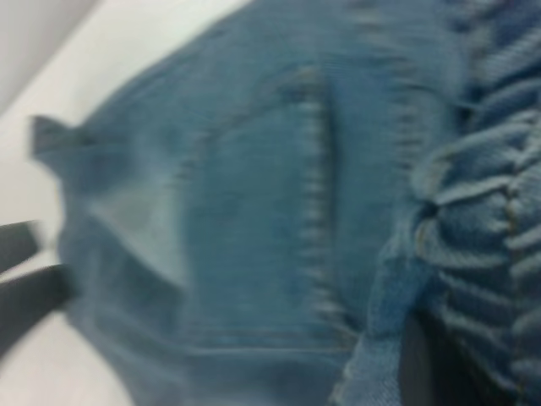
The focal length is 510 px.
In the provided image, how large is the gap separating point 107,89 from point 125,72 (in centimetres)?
3.6

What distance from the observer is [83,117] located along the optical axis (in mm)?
480

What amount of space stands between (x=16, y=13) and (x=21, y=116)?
135 mm

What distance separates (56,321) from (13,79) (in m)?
0.328

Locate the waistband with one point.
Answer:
(490, 211)

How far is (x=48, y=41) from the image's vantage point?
56.3 centimetres

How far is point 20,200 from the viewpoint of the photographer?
2.164 feet

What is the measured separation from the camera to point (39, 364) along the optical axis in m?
0.601

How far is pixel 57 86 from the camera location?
1.769 ft

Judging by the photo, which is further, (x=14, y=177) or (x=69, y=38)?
(x=14, y=177)

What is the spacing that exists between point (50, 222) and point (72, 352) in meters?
0.143

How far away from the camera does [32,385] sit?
0.623 meters

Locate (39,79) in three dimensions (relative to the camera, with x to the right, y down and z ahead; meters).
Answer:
(-0.257, -0.146, 0.589)

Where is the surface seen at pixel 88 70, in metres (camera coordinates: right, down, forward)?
(-0.161, -0.124, 0.470)

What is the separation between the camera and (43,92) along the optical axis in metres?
0.578

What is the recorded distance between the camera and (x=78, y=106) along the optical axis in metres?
0.491
